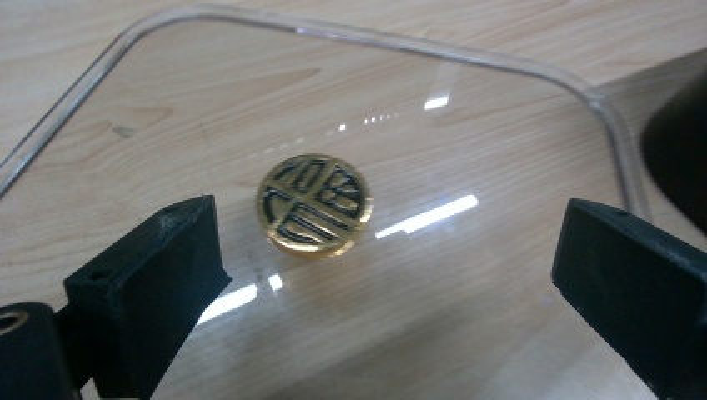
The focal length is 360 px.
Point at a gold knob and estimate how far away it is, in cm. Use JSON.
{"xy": [315, 202], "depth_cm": 10.4}
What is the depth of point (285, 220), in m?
0.101
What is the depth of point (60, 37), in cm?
18.6
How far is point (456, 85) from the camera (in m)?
0.183
